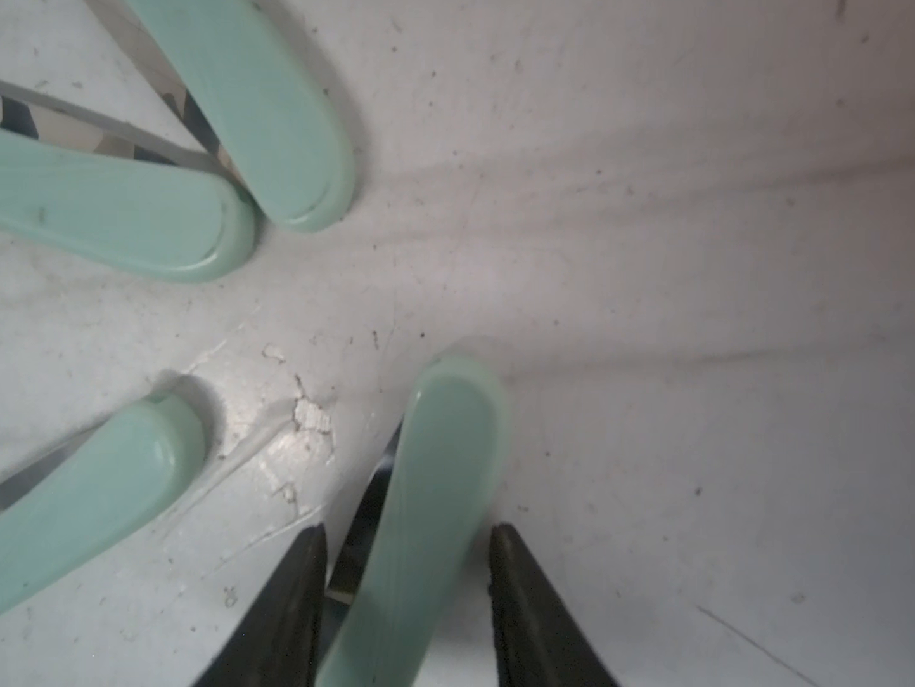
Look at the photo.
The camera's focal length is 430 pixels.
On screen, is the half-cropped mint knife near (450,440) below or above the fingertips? above
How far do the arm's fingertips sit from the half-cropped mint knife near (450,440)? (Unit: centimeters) 2.7 centimeters
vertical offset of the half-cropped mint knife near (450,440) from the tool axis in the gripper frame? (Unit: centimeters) 2.5 centimeters up
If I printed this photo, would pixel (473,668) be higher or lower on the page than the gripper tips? lower
